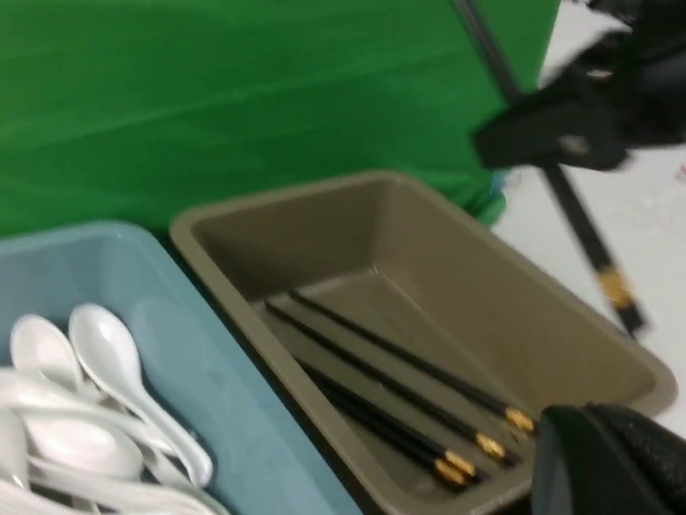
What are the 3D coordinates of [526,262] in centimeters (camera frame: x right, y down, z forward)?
(13.2, 0.4, 50.7)

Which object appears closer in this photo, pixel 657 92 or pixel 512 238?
pixel 657 92

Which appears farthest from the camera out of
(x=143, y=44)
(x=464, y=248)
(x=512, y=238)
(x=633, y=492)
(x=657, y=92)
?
(x=512, y=238)

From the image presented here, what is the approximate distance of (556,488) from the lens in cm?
10.3

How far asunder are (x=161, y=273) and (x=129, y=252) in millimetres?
35

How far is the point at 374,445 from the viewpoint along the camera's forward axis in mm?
458

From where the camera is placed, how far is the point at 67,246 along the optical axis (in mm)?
438

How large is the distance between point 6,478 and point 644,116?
13.19 inches

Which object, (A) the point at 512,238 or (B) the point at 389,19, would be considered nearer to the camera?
(B) the point at 389,19

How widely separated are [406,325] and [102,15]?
31.9 cm

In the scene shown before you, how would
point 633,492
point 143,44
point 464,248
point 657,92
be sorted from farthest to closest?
point 464,248 > point 143,44 > point 657,92 > point 633,492

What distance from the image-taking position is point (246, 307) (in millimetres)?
413

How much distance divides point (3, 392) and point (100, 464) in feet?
0.260

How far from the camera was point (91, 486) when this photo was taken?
35.3 centimetres

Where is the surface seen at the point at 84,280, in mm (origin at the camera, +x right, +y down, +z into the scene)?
(-169, 15, 457)

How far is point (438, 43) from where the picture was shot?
1.705ft

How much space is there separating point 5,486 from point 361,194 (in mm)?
325

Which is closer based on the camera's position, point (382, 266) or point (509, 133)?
point (509, 133)

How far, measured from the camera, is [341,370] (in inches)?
20.19

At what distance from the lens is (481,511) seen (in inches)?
13.10

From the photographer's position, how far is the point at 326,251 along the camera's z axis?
0.576 metres

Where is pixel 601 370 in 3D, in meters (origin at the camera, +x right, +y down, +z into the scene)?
(0.168, 0.073, 0.458)

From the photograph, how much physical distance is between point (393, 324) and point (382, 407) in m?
0.092
